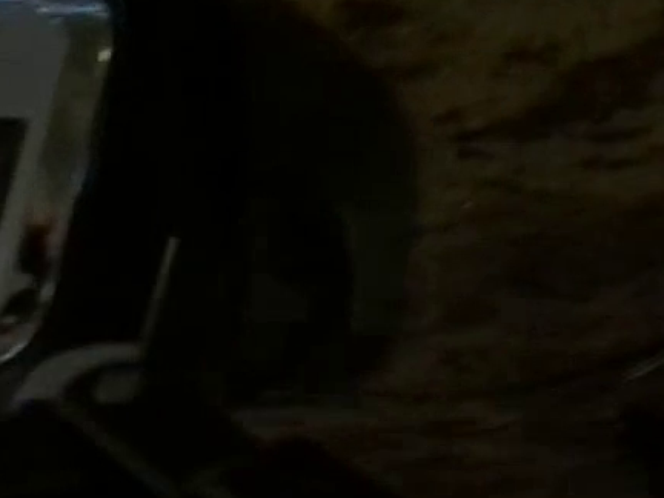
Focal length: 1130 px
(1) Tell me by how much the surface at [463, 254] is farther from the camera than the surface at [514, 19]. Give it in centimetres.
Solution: 12.4 centimetres.
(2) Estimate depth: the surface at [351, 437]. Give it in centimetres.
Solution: 68.1 centimetres.
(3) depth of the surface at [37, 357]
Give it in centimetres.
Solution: 27.6 centimetres.
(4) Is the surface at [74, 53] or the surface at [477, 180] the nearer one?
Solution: The surface at [74, 53].
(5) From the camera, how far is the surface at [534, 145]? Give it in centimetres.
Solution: 45.9 centimetres.
